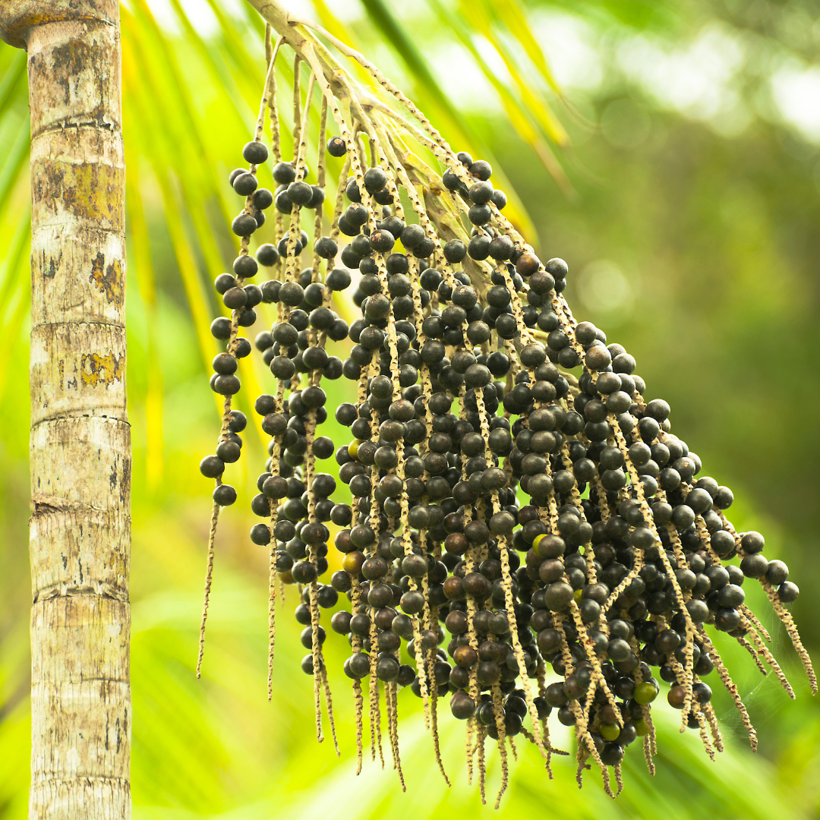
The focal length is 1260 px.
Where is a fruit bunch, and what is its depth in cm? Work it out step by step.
Location: (470, 459)
Edge pixels: (269, 69), (648, 758)
Apparent size = sqrt((648 - 269)^2 + (758 - 69)^2) = 786 px
Physical size ≈ 36.0 cm
Depth = focal length * physical size / apparent size = 1260 * 36.0 / 786 = 57.7 cm
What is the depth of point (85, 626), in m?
0.549
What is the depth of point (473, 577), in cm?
55.5
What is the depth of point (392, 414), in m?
0.563
